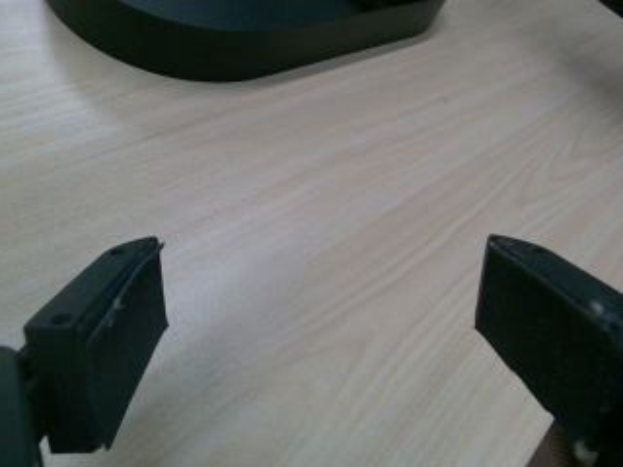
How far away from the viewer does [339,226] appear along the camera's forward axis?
19.0cm

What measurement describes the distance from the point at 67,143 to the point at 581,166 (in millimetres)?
307

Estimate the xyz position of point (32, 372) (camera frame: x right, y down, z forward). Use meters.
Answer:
(-0.043, 0.022, 0.062)

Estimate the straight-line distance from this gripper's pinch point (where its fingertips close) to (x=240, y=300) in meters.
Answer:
0.052

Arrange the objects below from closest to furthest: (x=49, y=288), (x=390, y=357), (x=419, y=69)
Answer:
1. (x=49, y=288)
2. (x=390, y=357)
3. (x=419, y=69)

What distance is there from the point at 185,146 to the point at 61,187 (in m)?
0.054

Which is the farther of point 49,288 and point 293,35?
point 293,35

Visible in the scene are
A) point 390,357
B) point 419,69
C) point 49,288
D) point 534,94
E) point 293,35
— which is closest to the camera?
point 49,288

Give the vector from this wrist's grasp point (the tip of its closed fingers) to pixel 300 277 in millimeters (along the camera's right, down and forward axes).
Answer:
(-6, 10, 55)

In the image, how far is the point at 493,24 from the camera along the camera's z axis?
0.373 m

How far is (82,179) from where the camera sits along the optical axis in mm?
156

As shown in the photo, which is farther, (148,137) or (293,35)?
(293,35)

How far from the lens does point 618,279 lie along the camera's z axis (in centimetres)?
24.1

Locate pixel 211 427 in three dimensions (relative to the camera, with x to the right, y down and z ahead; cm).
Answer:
(-3.1, 6.0, 12.8)

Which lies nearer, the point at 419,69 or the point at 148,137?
the point at 148,137

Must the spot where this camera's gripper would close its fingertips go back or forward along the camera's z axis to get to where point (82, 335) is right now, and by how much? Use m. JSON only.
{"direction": "back", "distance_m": 0.052}

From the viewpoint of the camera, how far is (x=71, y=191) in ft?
0.498

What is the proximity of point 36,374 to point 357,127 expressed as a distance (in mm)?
198

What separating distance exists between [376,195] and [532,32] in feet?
0.984

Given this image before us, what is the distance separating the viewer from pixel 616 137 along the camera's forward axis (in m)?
0.337

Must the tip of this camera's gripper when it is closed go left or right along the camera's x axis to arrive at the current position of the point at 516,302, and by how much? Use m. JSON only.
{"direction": "right", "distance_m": 0.040}

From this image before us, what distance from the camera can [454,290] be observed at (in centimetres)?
19.4

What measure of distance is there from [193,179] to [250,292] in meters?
0.055

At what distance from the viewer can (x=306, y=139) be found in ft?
0.696

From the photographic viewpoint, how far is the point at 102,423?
66mm

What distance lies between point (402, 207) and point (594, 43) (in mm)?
366

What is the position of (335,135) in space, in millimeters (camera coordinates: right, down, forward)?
(12, -51, 222)
